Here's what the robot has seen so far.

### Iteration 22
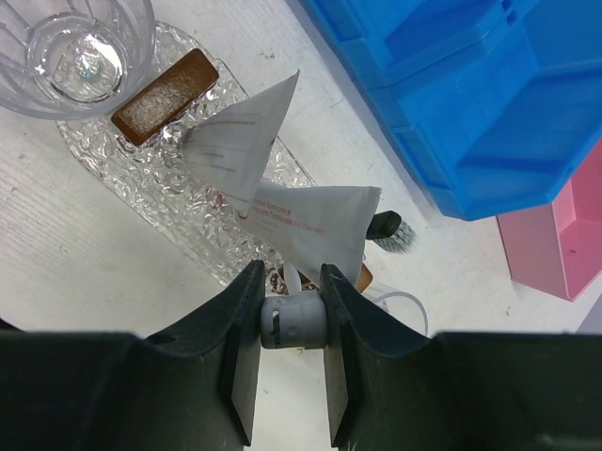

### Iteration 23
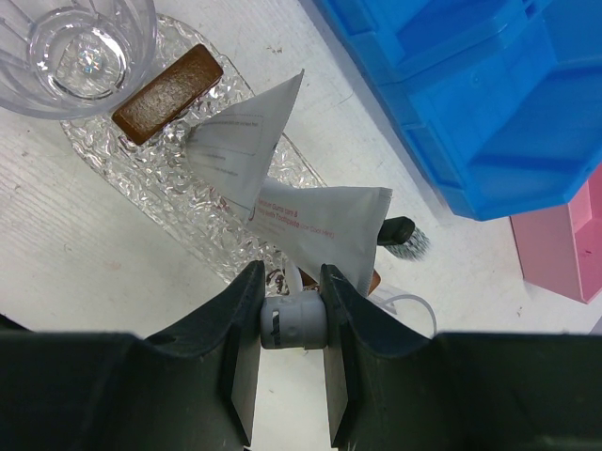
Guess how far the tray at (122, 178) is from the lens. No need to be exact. 0.25 metres
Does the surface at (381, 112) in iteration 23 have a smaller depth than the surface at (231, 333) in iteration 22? no
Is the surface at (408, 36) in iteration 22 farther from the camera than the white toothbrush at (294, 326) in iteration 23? yes
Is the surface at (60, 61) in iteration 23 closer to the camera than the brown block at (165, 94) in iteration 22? no
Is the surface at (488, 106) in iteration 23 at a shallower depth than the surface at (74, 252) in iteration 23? no
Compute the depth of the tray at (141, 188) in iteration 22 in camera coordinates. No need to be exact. 0.26 metres
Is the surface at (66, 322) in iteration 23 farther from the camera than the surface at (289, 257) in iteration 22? yes
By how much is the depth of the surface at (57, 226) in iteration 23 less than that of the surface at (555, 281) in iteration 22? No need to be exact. 0.18 metres
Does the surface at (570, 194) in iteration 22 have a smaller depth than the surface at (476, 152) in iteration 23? no
